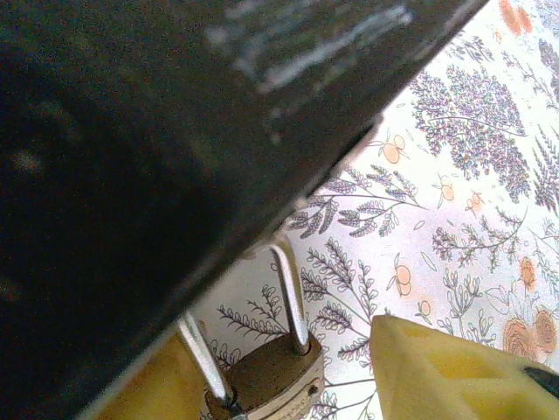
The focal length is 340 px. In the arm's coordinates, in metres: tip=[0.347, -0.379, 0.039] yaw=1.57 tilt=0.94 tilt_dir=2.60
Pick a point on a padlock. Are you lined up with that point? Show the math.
Padlock: at (266, 381)
Spot straight below the gripper: (289, 335)
Gap right in the image: about -0.011 m
Gap up in the image: about -0.009 m
Image right, in the arm's axes = (cos(yaw), sin(yaw)) = (cos(1.57), sin(1.57)) = (0.001, 1.000)
Image up, in the arm's axes = (-sin(yaw), cos(yaw)) = (-1.000, 0.001)
Move = gap right * image right + gap up * image up = -0.011 * (0.001, 1.000) + (-0.009) * (-1.000, 0.001) = (0.009, -0.011) m
Goal = tip + move = (0.347, -0.379) + (0.009, -0.011) = (0.356, -0.390) m
Distance to move = sqrt(0.009^2 + (-0.011)^2) = 0.014 m
Lined up (within 0.02 m)? 0.014 < 0.02, so yes
